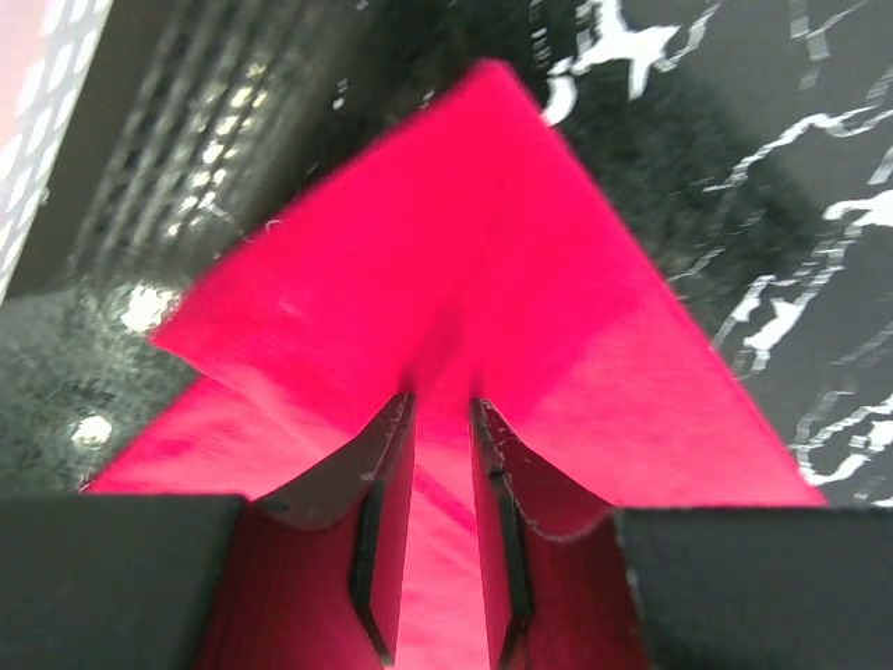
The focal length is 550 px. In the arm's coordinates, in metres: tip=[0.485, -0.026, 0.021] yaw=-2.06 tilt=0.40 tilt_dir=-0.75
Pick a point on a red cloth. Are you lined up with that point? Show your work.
Red cloth: pixel (463, 264)
Going straight down, the gripper lands at: (439, 398)
Offset right in the picture ≈ 0.005 m
Offset up in the picture ≈ 0.040 m
Picture right, in the arm's axes = (cos(yaw), sin(yaw)) = (cos(-2.06), sin(-2.06)) = (-0.470, -0.883)
Picture up, in the arm's axes = (-sin(yaw), cos(yaw)) = (0.883, -0.470)
Move = offset right * picture right + offset up * picture up = 0.005 * (-0.470, -0.883) + 0.040 * (0.883, -0.470) = (0.033, -0.023) m
New position = tip + move = (0.485, -0.026) + (0.033, -0.023) = (0.518, -0.049) m
Distance to move = sqrt(0.033^2 + (-0.023)^2) = 0.040 m
Lined up (within 0.02 m)? 0.040 >= 0.02, so no
